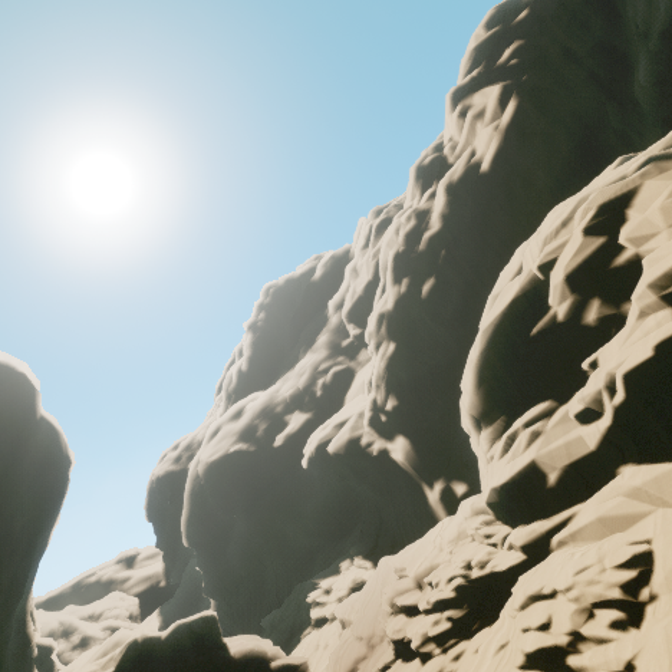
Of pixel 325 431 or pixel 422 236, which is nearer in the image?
pixel 422 236

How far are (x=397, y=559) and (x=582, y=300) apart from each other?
50.0 feet

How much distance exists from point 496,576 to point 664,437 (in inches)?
321

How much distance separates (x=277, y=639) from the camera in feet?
143

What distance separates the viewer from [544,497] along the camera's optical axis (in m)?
16.7

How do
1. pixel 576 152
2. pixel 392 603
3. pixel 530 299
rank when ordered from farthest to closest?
pixel 576 152 > pixel 392 603 > pixel 530 299

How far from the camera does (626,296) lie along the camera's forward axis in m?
14.9

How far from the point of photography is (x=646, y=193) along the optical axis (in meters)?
14.5

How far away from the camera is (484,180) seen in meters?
35.6

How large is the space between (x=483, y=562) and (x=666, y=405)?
9188 millimetres

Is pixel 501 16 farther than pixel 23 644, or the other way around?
pixel 501 16

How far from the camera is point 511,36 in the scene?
40629 mm

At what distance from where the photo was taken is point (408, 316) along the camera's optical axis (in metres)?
41.0

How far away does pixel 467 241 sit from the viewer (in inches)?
1446

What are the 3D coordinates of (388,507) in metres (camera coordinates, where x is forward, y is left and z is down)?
(41.67, -4.83, 15.86)

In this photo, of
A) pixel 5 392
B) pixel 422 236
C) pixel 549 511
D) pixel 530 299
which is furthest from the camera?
pixel 422 236

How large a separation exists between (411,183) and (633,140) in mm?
18456

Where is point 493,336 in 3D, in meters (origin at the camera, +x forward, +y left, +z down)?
(20.23, -6.90, 0.08)

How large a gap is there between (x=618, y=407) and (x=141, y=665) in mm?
21427

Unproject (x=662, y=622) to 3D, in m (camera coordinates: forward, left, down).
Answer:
(10.21, -7.39, 6.50)

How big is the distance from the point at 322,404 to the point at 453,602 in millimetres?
44318

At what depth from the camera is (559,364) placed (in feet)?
58.7
